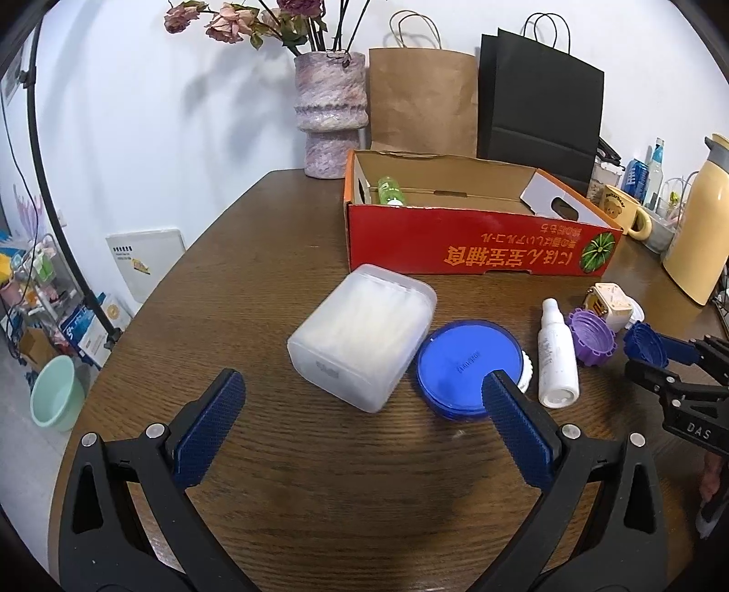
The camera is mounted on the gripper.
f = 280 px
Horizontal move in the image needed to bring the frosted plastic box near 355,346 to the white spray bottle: right.
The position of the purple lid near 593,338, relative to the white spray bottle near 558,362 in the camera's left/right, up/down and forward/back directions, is 2.6 in to the right, 0.2 in up and 1.2 in forward.
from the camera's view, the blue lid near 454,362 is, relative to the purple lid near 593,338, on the left.
